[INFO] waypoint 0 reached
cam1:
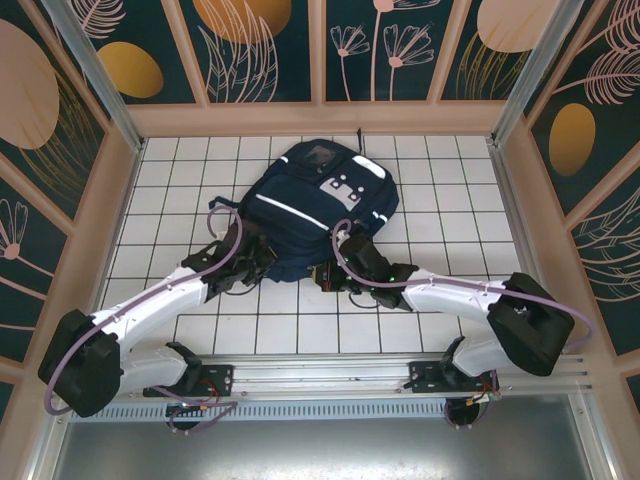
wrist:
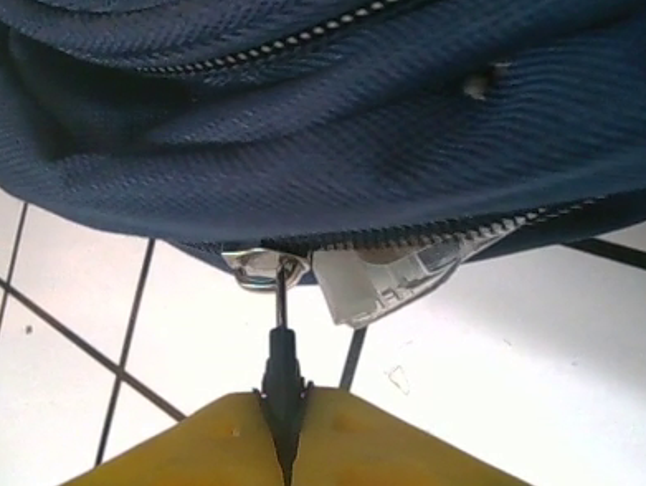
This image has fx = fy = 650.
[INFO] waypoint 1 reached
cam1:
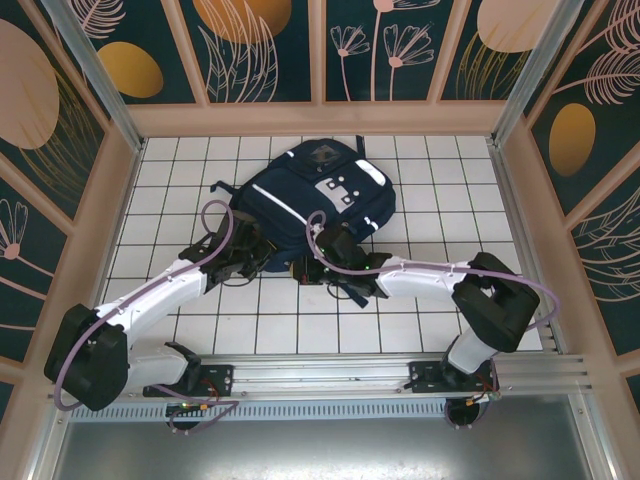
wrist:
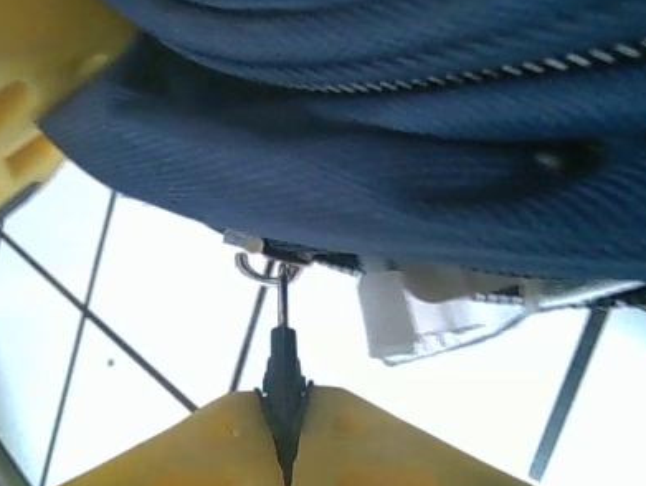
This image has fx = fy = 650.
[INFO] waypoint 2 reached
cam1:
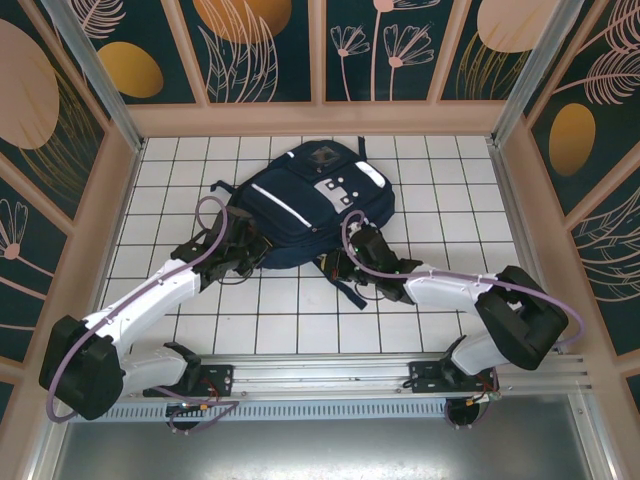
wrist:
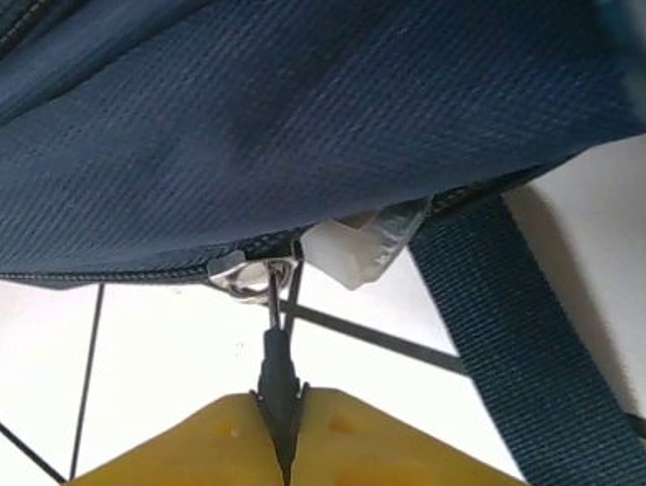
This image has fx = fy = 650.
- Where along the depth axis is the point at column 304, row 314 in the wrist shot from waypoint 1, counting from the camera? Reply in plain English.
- Depth: 21.0 centimeters.
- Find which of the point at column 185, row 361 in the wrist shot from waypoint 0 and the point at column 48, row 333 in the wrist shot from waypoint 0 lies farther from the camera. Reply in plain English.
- It would be the point at column 48, row 333 in the wrist shot from waypoint 0.
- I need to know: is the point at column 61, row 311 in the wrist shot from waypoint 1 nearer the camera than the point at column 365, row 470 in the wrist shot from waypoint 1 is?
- No
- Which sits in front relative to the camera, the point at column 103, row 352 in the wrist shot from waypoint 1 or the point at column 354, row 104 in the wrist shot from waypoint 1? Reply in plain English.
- the point at column 354, row 104 in the wrist shot from waypoint 1
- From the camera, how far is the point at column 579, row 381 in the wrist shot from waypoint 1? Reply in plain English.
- It's about 15.7 centimeters away.
